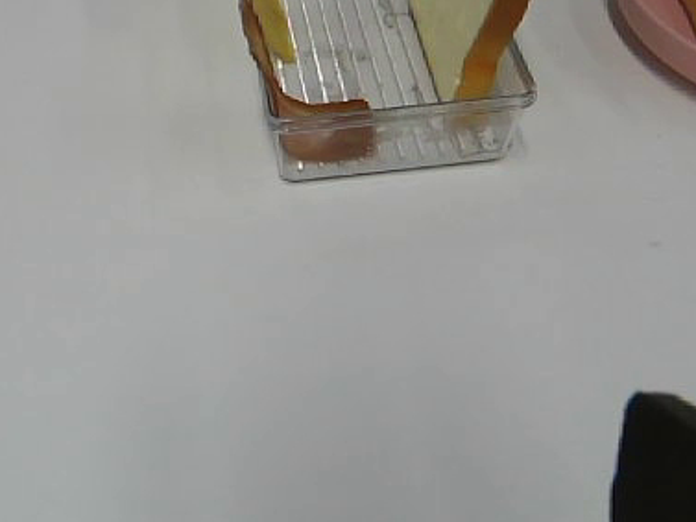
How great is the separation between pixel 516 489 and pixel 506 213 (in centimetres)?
14.8

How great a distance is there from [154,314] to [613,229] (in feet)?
0.755

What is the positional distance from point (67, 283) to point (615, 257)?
0.265 m

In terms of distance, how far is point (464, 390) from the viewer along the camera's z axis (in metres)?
0.408

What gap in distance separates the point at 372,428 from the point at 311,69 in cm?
23.3

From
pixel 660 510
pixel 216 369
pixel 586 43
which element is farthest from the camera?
pixel 586 43

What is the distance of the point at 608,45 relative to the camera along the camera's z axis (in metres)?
0.557

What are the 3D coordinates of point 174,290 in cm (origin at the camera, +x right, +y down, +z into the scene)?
(-8.3, 1.4, 43.2)

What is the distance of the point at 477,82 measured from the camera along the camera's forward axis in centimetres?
48.1

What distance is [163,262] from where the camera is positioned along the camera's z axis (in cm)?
44.2

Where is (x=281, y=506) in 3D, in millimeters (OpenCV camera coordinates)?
(-27, 98, 370)

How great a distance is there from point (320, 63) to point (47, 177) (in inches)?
6.85

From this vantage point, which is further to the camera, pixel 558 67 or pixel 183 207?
pixel 558 67

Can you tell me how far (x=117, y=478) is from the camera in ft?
1.223

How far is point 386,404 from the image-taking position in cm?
40.1

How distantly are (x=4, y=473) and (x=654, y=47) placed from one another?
0.415 metres

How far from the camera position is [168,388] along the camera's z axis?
40.0 cm

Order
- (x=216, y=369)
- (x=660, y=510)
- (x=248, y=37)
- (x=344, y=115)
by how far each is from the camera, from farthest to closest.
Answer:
(x=248, y=37), (x=344, y=115), (x=216, y=369), (x=660, y=510)

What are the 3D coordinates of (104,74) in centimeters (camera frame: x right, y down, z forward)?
(-14.3, -11.0, 52.3)

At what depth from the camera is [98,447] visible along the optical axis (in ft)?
1.250

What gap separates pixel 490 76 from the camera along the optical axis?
0.477 meters

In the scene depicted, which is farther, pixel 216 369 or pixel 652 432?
pixel 216 369

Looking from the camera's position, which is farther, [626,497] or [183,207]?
[183,207]
